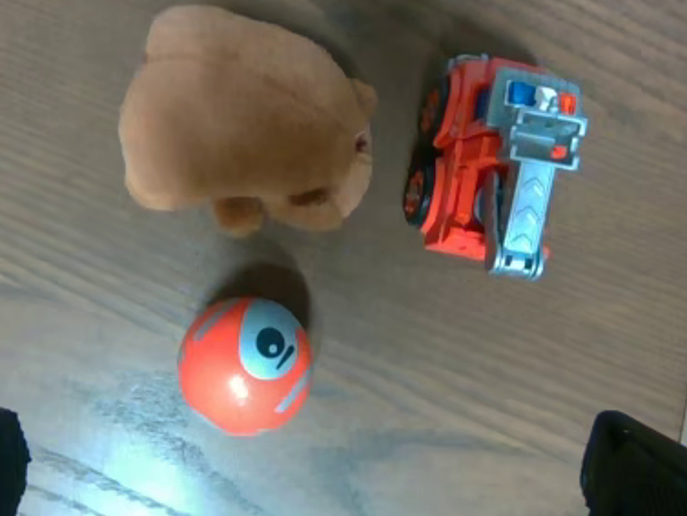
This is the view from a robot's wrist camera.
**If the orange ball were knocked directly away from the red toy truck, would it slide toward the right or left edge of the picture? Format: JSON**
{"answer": "left"}

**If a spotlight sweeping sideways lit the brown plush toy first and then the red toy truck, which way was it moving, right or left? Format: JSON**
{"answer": "right"}

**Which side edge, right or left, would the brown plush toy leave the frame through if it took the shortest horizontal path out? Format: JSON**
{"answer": "left"}

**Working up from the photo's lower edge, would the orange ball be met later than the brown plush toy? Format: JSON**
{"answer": "no"}

